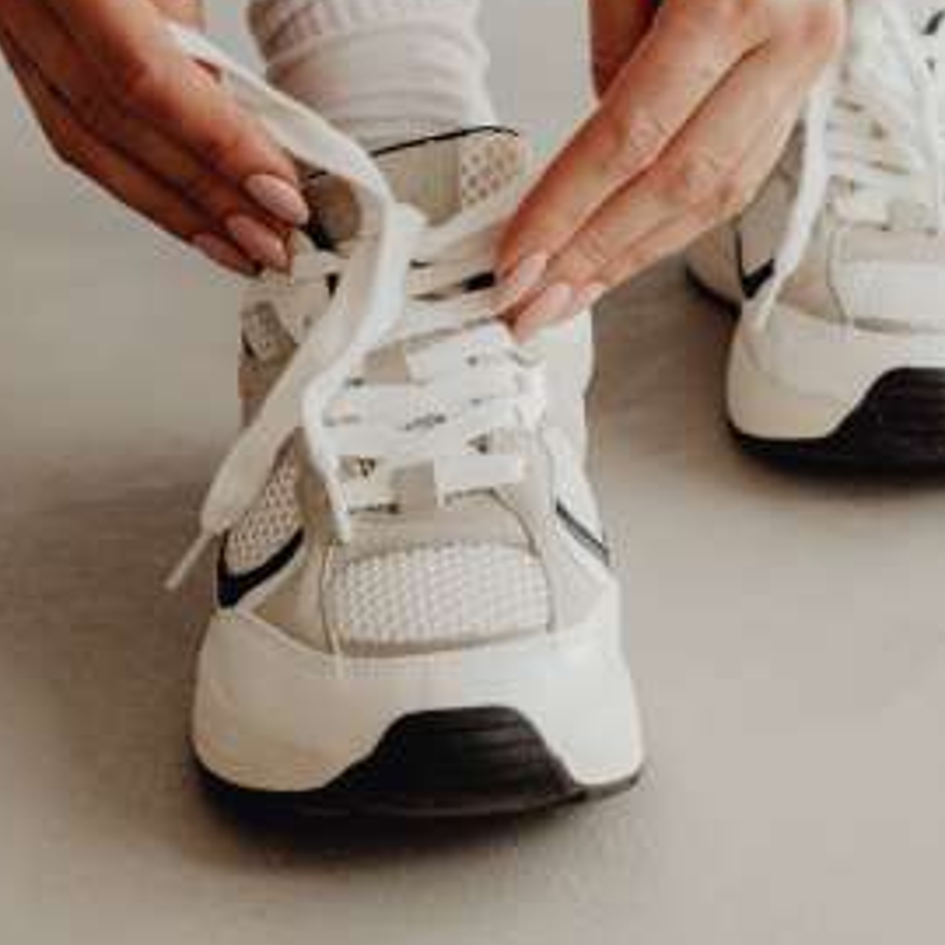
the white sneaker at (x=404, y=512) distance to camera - 41.8 inches
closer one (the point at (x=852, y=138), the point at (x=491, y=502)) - the point at (x=491, y=502)
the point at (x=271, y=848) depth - 41.1 inches
